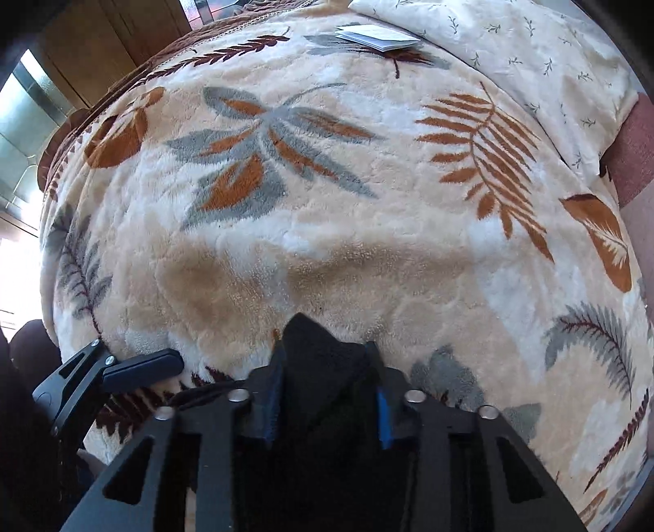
the spot at (394, 79) distance to camera - 164 mm.
estimated 3D distance, the spot at (247, 400) to the spot at (394, 79) - 256 mm.
distance the spot at (328, 178) to the spot at (253, 425) - 132 mm.
distance camera to the spot at (253, 425) - 69 mm.
the spot at (339, 84) distance to camera - 159 mm.
3D dist the spot at (125, 287) to the spot at (221, 453) - 121 mm.
depth reading for the spot at (328, 178) - 141 mm.
